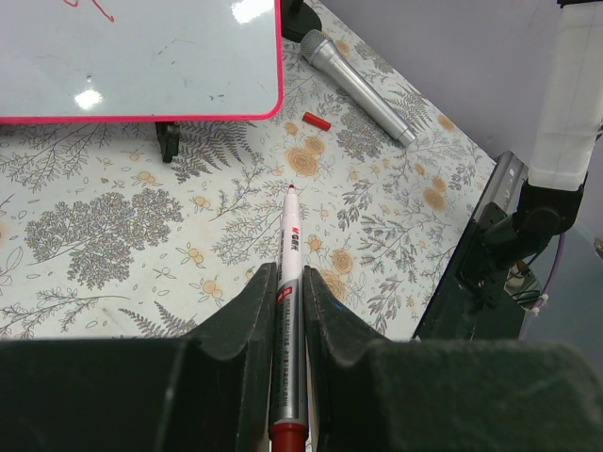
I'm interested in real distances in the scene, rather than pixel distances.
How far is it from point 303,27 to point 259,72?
296 millimetres

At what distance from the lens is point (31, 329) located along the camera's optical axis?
0.27 metres

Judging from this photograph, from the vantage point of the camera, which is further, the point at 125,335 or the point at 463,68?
the point at 463,68

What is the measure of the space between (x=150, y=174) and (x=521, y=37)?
0.64 metres

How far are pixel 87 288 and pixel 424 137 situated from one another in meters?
0.56

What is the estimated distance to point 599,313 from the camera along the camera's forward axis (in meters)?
0.60

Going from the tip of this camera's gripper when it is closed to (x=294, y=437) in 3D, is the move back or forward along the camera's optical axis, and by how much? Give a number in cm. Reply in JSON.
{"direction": "back", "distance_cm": 6.3}

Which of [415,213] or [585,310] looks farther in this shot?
[585,310]

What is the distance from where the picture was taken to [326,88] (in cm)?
58.0

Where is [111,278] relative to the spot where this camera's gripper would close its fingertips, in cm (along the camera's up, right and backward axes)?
(-2.3, -15.3, -16.1)

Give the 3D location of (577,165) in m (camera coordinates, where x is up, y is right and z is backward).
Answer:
(0.073, 0.321, -0.414)

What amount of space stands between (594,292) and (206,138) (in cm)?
67.9

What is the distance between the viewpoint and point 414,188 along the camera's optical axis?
549 millimetres

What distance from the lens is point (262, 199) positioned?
1.376 feet

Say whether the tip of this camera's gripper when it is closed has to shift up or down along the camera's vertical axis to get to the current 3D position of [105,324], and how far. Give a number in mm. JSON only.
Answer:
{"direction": "down", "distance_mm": 58}

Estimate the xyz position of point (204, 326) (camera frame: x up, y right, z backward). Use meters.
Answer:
(-0.023, -0.021, -0.086)

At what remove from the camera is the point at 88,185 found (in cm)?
34.1

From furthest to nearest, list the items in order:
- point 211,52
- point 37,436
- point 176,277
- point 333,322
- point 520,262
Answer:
point 520,262 → point 211,52 → point 176,277 → point 333,322 → point 37,436

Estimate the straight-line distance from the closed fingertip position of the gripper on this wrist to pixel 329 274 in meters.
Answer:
0.26

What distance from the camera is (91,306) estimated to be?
0.29m

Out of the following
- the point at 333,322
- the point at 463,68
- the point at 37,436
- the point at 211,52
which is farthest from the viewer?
the point at 463,68

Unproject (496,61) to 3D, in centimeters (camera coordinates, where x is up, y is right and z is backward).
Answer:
(30.2, 36.4, -65.8)

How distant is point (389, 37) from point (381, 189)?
1.311 feet

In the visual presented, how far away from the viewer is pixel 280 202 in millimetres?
427

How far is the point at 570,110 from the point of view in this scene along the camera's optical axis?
0.39 metres

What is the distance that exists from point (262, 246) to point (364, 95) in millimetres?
322

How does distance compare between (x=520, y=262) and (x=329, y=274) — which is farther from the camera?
(x=520, y=262)
